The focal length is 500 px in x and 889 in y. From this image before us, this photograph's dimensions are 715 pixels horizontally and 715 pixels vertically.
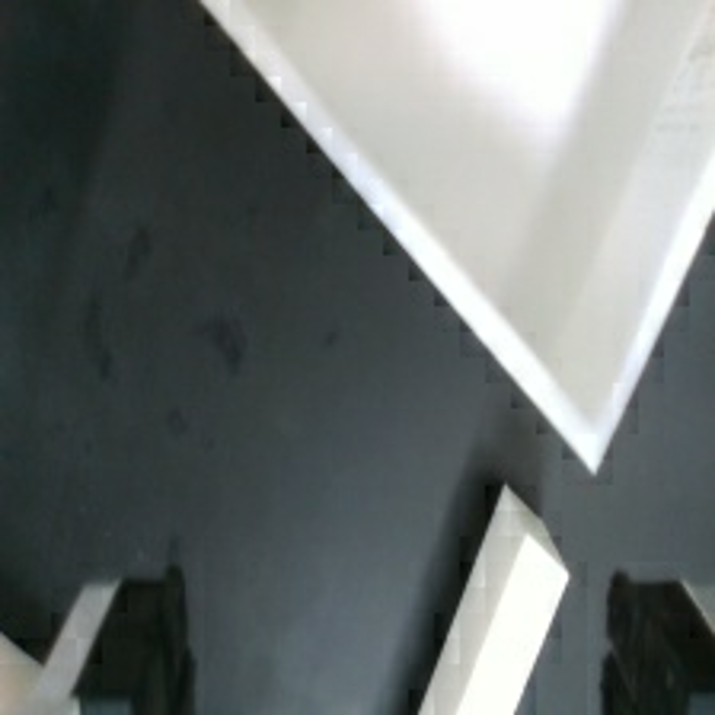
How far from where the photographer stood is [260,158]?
20.9cm

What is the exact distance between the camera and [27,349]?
217 millimetres

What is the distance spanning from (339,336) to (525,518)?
3.55 inches

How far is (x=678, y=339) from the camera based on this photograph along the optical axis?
222 mm

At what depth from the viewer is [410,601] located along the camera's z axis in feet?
0.772

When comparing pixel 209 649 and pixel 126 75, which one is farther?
pixel 209 649

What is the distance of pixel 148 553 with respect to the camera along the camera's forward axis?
0.755ft

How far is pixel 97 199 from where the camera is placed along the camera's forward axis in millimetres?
210

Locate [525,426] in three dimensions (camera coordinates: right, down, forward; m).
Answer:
(0.073, 0.019, 0.226)

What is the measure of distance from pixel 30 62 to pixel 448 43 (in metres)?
0.169

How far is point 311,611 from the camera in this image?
0.772ft

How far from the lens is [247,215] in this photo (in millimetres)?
212

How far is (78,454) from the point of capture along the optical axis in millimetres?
224

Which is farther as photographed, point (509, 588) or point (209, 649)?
point (209, 649)

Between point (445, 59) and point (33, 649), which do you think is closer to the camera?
point (445, 59)

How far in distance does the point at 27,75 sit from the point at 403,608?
20.5cm

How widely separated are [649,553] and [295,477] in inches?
6.47

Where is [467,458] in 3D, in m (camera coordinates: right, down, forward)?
(0.047, 0.027, 0.227)

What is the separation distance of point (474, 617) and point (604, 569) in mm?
66

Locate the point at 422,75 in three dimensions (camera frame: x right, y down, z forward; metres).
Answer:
(0.025, -0.064, 0.206)

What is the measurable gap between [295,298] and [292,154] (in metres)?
0.034
